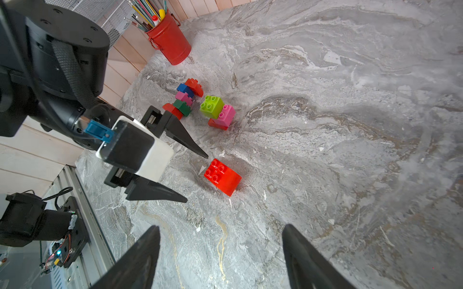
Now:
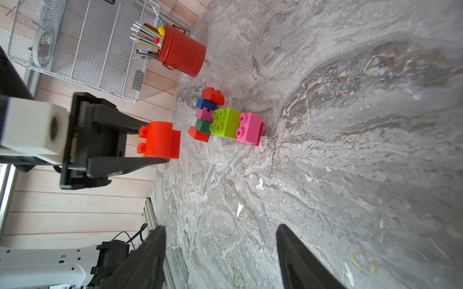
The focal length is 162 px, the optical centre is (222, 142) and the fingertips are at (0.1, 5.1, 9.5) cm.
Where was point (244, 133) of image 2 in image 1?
[224, 116]
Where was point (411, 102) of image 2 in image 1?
[303, 124]
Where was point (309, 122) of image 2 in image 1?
[261, 123]
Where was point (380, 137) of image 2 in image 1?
[290, 135]
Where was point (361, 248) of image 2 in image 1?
[272, 183]
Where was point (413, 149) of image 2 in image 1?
[300, 142]
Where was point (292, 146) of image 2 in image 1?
[249, 133]
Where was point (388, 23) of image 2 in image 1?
[303, 89]
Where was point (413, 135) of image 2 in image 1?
[301, 137]
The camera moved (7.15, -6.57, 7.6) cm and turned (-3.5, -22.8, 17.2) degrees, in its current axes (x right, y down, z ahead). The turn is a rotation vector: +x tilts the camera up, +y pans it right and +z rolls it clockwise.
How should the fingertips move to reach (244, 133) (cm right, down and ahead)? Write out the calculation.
Match in image 1: (224, 116)
Lens distortion: small
With the camera's turn undone = (224, 116) rotated by (3.5, 22.8, -17.2) degrees = (281, 94)
Parallax in y = 94 - 133 = -39 px
Pixels from centre = 94 - 142 = -48 px
Depth = (focal length * move down - pixels from centre * move ahead) / parallax = (162 * (-6.57) - (-48) * 7.6) / (-39) = (-1064.34 - (-364.8)) / (-39) = -699.54 / (-39) = 17.9 cm
Right of the camera = (x - centre x) * depth / focal length = (244 - 222) * 17.9 / 162 = 2.4 cm
Down from the camera = (y - centre y) * depth / focal length = (133 - 142) * 17.9 / 162 = -1.0 cm
Offset = (right, down, depth) - fingertips = (2.4, -1.0, 17.9) - (0.1, 5.1, 9.5) = (2.3, -6.1, 8.4) cm
Would the fingertips close on that exact spot? no
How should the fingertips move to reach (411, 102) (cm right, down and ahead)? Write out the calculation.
Match in image 1: (303, 124)
Lens distortion: small
With the camera's turn undone = (303, 124) rotated by (3.5, 22.8, -17.2) degrees = (396, 61)
Parallax in y = 61 - 102 = -41 px
Pixels from centre = 61 - 142 = -81 px
Depth = (focal length * move down - pixels from centre * move ahead) / parallax = (162 * (-6.57) - (-81) * 7.6) / (-41) = (-1064.34 - (-615.6)) / (-41) = -448.74 / (-41) = 10.9 cm
Right of the camera: about 12.8 cm
Down from the camera: about -2.5 cm
Offset = (right, down, depth) - fingertips = (12.8, -2.5, 10.9) - (0.1, 5.1, 9.5) = (12.7, -7.6, 1.4) cm
Would the fingertips close on that exact spot? no
